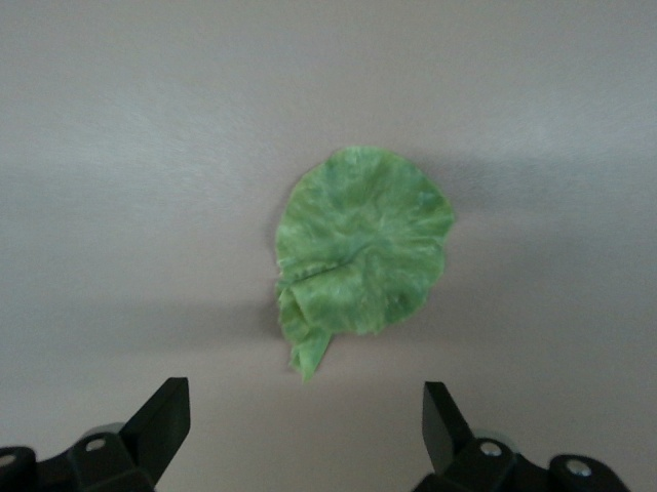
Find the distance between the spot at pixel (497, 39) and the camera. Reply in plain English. The depth is 229 mm.
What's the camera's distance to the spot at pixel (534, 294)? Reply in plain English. Looks like 260 mm.
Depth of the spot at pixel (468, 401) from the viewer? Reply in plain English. It's 274 mm away.
